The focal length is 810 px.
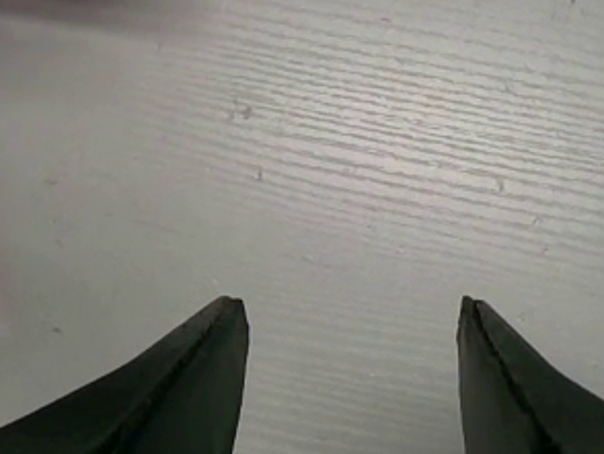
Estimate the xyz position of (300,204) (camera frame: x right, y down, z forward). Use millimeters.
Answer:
(0, -8, 275)

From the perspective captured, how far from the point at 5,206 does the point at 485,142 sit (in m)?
0.17

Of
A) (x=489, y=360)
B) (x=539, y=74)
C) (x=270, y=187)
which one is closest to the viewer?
(x=489, y=360)

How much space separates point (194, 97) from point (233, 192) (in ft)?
0.12

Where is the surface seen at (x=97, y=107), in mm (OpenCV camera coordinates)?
(-73, -43, 297)

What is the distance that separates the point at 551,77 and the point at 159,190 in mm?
140

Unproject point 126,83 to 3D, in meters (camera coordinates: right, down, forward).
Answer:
(-0.062, -0.051, 0.295)

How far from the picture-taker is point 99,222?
29.3 centimetres

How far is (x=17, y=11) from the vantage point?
1.011 feet

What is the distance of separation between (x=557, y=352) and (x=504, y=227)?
44 millimetres

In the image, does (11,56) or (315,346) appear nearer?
(315,346)

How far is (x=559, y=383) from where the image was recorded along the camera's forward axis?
101mm

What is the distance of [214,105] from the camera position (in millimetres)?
286

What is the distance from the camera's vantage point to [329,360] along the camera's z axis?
0.881ft

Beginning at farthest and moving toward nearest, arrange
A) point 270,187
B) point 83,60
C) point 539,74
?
point 83,60
point 270,187
point 539,74

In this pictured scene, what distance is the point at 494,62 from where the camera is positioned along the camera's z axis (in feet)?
0.86

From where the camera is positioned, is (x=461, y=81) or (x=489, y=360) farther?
(x=461, y=81)

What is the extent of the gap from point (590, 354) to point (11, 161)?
21.4cm

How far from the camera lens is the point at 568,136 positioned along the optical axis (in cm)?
25.4

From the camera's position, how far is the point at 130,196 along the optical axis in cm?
29.1

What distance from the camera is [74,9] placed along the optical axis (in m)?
0.30

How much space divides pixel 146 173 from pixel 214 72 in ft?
0.14

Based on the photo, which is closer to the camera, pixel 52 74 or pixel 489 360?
pixel 489 360
